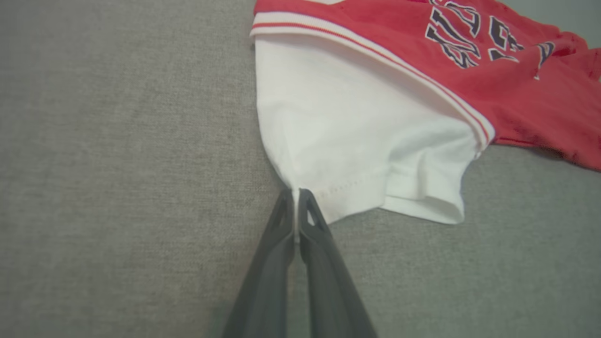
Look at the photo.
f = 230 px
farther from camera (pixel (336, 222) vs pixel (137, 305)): Pixel (336, 222).
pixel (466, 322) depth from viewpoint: 0.11 meters.
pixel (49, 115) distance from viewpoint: 0.10 meters.
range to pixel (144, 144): 0.10 meters.
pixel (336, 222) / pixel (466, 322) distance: 0.08 meters.
